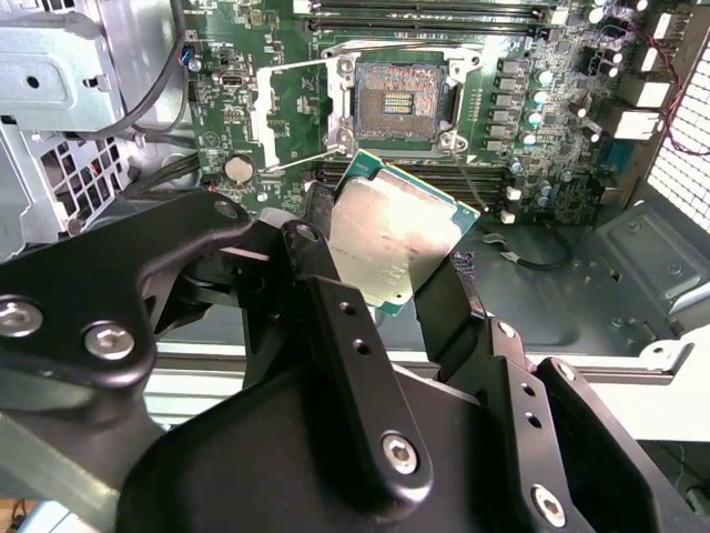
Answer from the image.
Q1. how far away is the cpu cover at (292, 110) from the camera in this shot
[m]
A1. Roughly 0.301 meters from the viewpoint.

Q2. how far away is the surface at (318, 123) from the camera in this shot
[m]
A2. Roughly 0.306 meters from the viewpoint.

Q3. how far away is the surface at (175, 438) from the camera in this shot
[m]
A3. Roughly 0.059 meters from the viewpoint.

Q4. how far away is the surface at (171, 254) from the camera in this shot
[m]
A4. Roughly 0.084 meters from the viewpoint.

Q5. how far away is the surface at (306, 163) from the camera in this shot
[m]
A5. Roughly 0.323 meters from the viewpoint.

